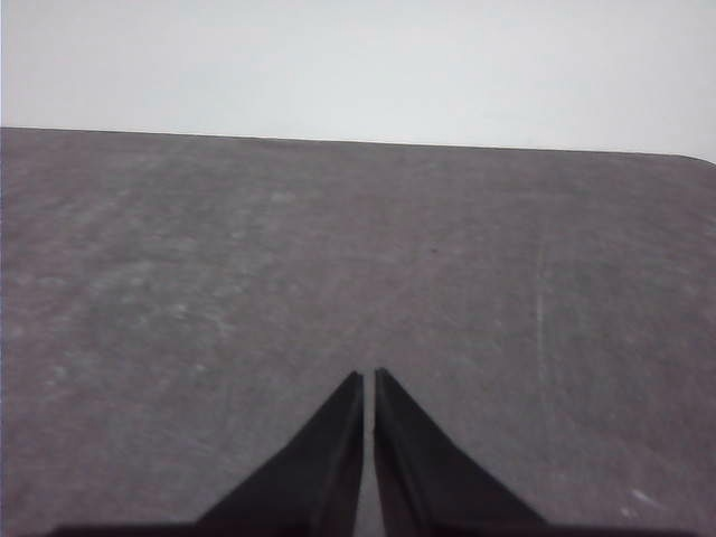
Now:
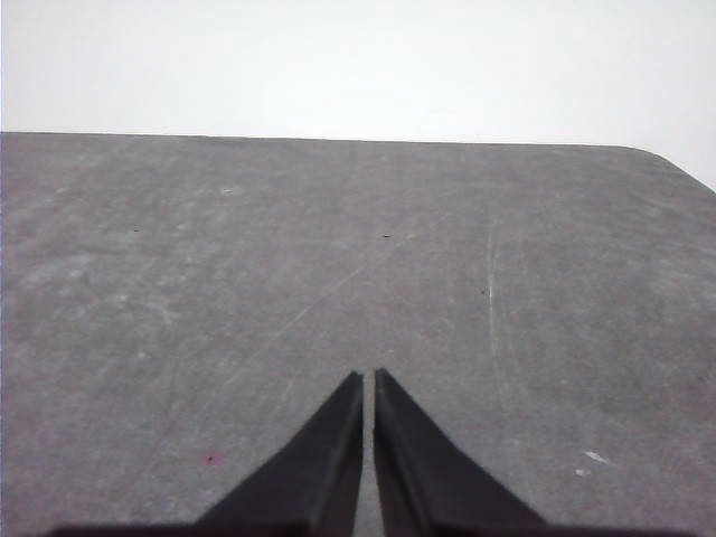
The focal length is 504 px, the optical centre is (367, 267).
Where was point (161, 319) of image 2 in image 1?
[218, 331]
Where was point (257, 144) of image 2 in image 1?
[307, 148]
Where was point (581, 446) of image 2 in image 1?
[627, 486]
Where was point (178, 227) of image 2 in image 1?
[232, 235]
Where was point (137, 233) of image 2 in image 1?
[194, 240]
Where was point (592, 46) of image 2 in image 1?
[654, 52]
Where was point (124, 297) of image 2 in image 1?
[183, 307]
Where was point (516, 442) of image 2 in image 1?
[562, 479]
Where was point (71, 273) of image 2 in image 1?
[133, 281]
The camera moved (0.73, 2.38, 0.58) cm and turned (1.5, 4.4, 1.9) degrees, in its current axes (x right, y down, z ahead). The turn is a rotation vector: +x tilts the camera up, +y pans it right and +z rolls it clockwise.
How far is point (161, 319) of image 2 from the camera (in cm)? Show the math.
Same point in image 1: (218, 331)
Lens distortion: small
With the camera's turn undone = (218, 331) rotated by (-1.5, -4.4, -1.9) degrees = (177, 352)
Disparity in y = 352 - 319 = 33 px
Pixels from centre = 352 - 267 = 85 px
Depth = (focal length * move down - pixels from centre * move ahead) / disparity = (504 * 2.38 - 85 * 0.58) / 33 = (1199.52 - 49.3) / 33 = 1150.22 / 33 = 34.9 cm
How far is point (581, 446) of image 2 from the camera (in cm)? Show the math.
Same point in image 1: (627, 486)
Lens distortion: small
With the camera's turn undone = (627, 486) rotated by (-1.5, -4.4, -1.9) degrees = (589, 486)
Disparity in y = 486 - 446 = 40 px
Pixels from centre = 486 - 267 = 219 px
Depth = (focal length * move down - pixels from centre * move ahead) / disparity = (504 * 2.38 - 219 * 0.58) / 40 = (1199.52 - 127.02) / 40 = 1072.5 / 40 = 26.8 cm
